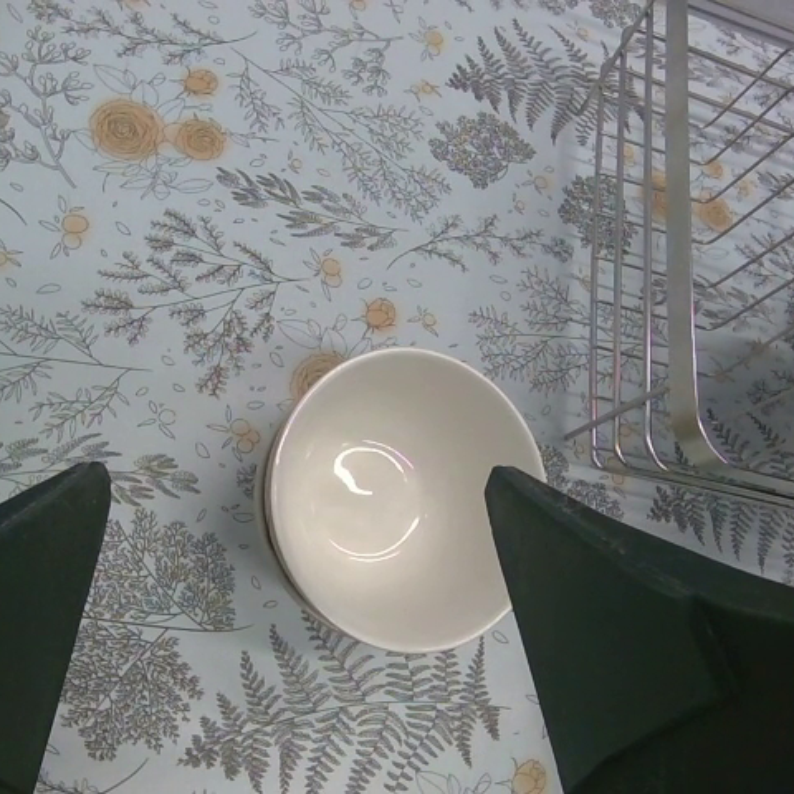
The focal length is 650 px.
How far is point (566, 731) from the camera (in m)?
0.108
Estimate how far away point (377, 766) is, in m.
0.304
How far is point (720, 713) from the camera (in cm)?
6.8
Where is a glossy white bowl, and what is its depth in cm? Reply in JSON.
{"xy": [384, 459], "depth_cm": 32.9}
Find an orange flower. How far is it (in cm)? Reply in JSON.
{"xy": [126, 128], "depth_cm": 35.9}
